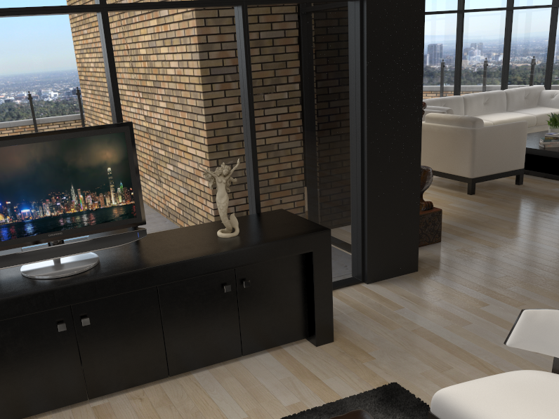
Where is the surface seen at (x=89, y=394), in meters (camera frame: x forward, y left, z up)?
(3.25, 1.03, -1.00)

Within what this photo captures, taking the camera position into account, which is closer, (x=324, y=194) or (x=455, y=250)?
(x=324, y=194)

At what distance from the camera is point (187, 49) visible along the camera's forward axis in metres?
3.87

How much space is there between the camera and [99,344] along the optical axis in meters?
3.23

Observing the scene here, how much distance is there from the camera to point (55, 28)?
3.50 meters

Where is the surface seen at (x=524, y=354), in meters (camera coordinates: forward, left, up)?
(3.58, -1.42, -0.84)

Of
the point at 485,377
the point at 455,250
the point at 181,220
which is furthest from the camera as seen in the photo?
the point at 455,250

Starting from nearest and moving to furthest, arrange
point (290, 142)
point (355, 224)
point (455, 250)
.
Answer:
1. point (290, 142)
2. point (355, 224)
3. point (455, 250)

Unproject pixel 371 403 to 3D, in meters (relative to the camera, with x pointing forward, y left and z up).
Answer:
(3.13, -0.48, -1.00)

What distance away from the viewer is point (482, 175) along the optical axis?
7262 millimetres

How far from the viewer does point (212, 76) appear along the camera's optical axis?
398 centimetres

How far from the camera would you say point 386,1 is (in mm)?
4338

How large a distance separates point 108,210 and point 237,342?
107cm

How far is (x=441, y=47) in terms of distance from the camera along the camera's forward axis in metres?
9.73

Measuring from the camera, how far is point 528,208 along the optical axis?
6.56 m

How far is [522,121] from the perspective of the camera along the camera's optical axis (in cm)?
739

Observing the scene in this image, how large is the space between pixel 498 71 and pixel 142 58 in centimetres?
799

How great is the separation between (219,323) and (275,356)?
43 cm

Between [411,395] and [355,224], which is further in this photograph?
[355,224]

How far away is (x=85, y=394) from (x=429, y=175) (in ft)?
11.5

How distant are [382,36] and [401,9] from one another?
222 millimetres

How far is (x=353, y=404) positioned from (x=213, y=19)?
2424 mm

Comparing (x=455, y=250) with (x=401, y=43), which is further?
(x=455, y=250)
